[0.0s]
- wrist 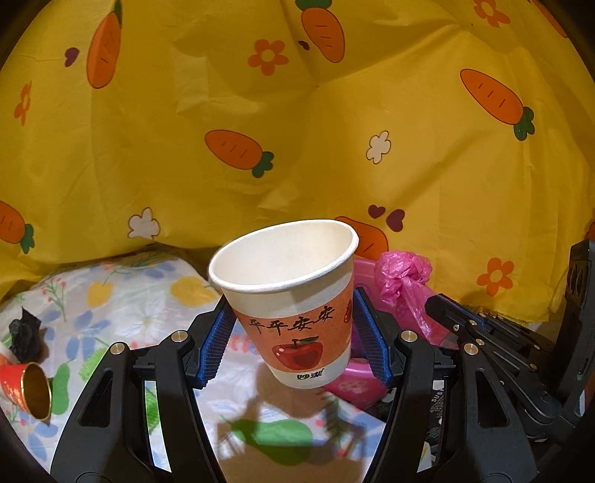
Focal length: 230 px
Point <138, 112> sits 0.268 meters from the camera.
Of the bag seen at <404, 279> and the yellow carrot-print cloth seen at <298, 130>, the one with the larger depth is the yellow carrot-print cloth.
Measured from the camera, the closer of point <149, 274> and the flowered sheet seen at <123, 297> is the flowered sheet seen at <123, 297>.
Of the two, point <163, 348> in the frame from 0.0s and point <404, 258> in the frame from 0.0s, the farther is point <404, 258> in the frame from 0.0s.
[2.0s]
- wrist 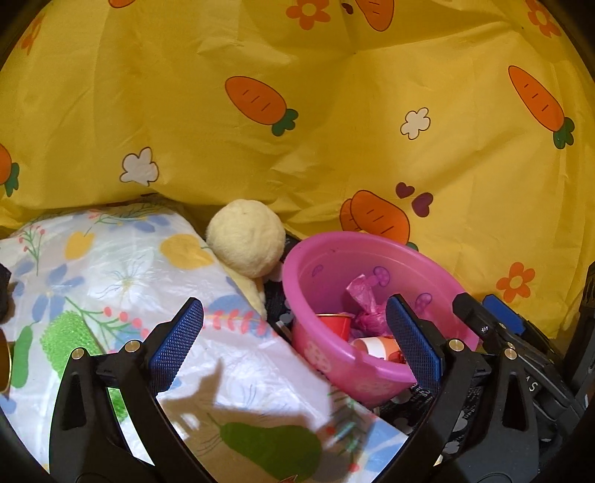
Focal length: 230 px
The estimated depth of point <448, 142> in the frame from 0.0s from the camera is 0.311 meters.
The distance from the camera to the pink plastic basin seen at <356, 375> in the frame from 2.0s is 0.163 meters.
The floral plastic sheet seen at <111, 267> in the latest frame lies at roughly 0.215 meters from the camera.
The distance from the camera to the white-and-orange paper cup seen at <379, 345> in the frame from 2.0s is 0.213 meters.
